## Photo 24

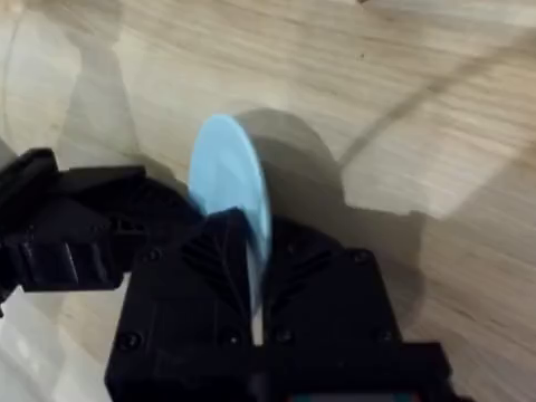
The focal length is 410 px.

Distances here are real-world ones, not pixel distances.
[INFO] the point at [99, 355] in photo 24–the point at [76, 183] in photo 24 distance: 186 millimetres
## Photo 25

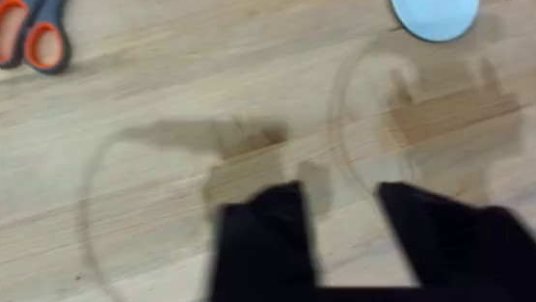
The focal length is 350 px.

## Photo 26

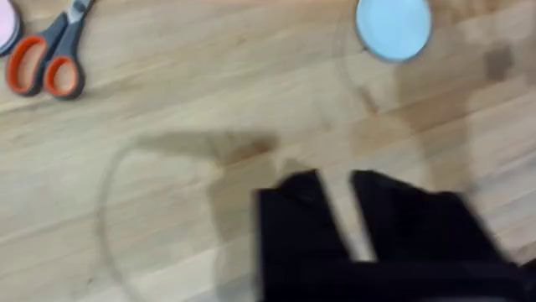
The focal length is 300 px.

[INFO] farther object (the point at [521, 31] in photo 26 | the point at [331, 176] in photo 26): the point at [521, 31] in photo 26
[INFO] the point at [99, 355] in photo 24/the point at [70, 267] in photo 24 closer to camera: the point at [70, 267] in photo 24
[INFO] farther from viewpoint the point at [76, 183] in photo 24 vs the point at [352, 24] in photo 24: the point at [76, 183] in photo 24
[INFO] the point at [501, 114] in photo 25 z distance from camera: 448 millimetres
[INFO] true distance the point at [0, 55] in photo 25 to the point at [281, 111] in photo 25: 289 millimetres
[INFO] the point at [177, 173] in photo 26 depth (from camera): 379 millimetres
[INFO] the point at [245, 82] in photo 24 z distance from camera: 236 millimetres
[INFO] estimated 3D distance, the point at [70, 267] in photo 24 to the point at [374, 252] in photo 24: 156 millimetres
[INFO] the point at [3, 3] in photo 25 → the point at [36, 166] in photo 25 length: 159 millimetres
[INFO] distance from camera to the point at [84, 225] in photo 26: 357 millimetres
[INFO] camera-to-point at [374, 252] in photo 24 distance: 212 millimetres
